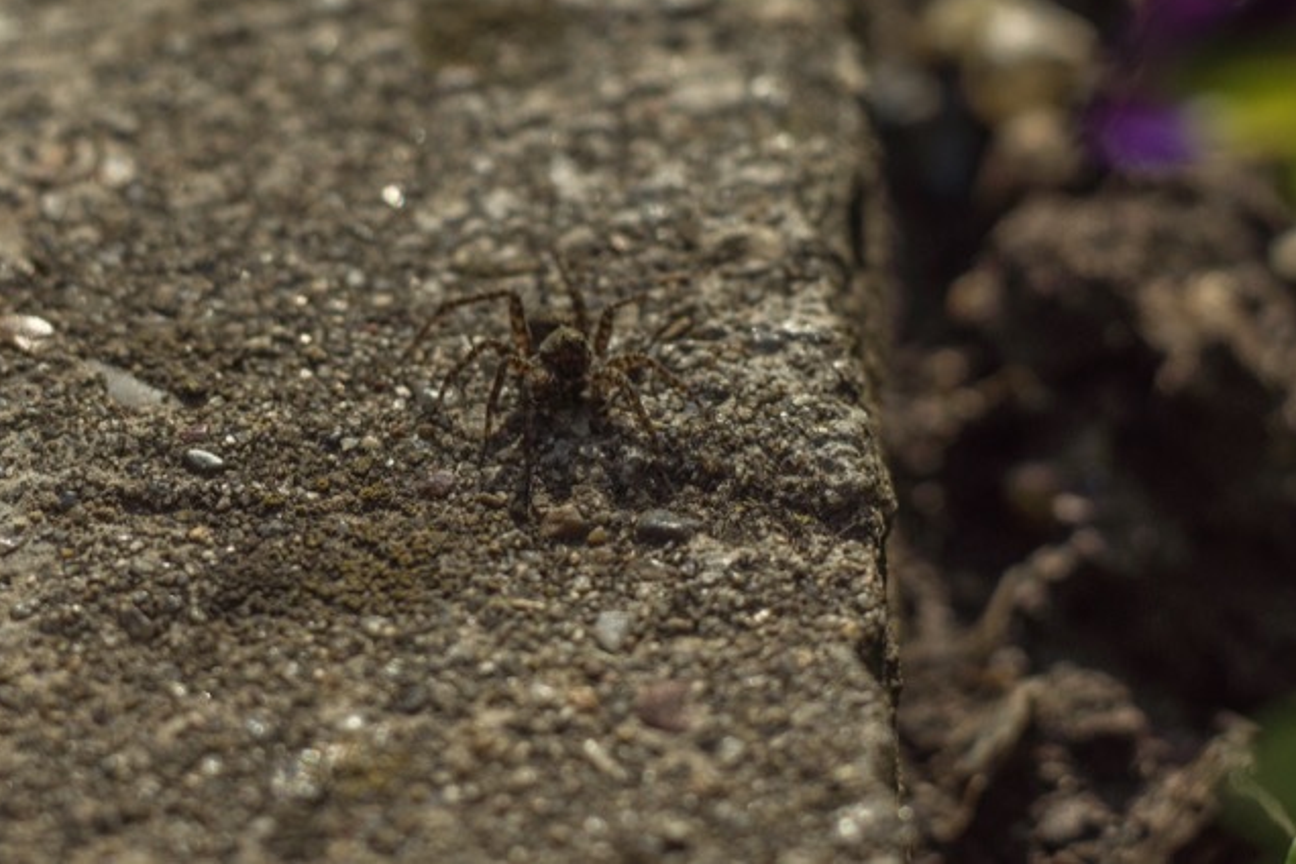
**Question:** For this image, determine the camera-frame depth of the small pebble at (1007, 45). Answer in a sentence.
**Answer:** The camera is separated from the small pebble at (1007, 45) by 0.209m.

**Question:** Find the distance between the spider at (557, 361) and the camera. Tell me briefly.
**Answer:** The scene depth at the spider at (557, 361) is 0.173m.

